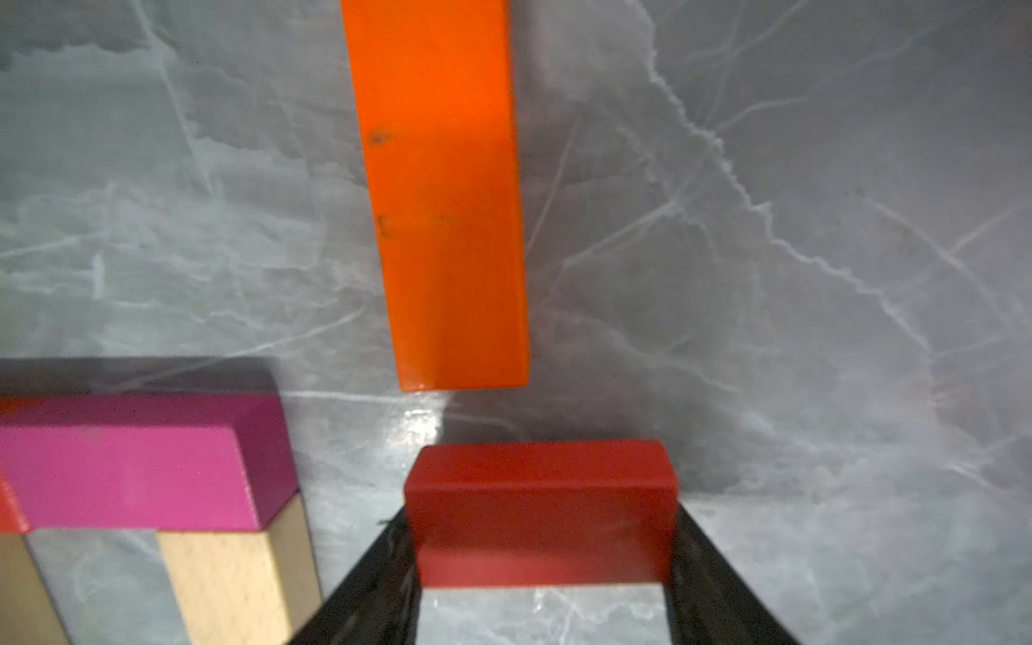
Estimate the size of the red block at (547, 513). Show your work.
True size ≈ 6.0 cm
Opposite edges: (408, 517), (676, 510)
Apparent size = √((676 − 408)² + (517 − 510)²) = 268 px
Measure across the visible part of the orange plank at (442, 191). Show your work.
True size ≈ 2.9 cm
Opposite edges: (371, 196), (518, 187)
Apparent size = √((518 − 371)² + (196 − 187)²) = 147 px
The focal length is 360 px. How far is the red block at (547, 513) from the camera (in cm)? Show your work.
Depth = focal length × true size ÷ apparent size = 360 × 6.0 ÷ 268 = 8.1 cm
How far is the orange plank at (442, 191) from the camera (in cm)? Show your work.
Depth = focal length × true size ÷ apparent size = 360 × 2.9 ÷ 147 = 7.1 cm
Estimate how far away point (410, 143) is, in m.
0.07
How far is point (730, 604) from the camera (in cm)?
6.2
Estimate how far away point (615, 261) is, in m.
0.09
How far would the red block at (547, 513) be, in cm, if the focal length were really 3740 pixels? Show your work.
Depth = focal length × true size ÷ apparent size = 3740 × 6.0 ÷ 268 = 83.7 cm
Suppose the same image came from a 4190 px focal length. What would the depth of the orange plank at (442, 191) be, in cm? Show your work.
Depth = focal length × true size ÷ apparent size = 4190 × 2.9 ÷ 147 = 82.7 cm
